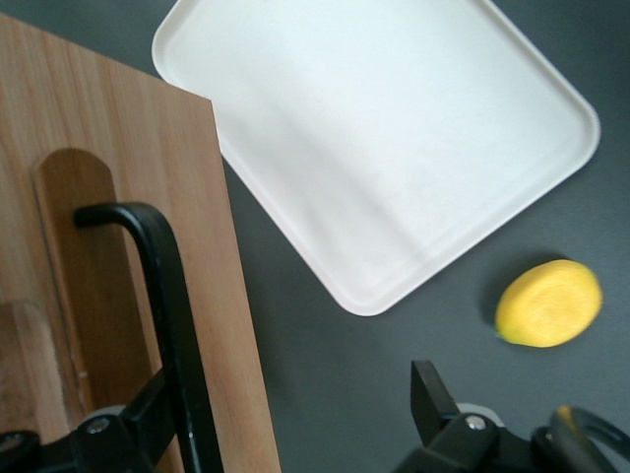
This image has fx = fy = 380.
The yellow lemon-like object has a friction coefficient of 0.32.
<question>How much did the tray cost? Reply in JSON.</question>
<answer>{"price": null, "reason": "The price can't be told from the photo."}</answer>
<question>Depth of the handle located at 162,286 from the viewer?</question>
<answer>0.116 metres or so.</answer>
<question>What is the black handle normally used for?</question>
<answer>It is normally gripped to pull something open or push it shut.</answer>
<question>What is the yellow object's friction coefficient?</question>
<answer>The yellow object's friction coefficient is 0.32.</answer>
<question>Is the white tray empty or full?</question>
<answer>The visible part of the white tray is empty.</answer>
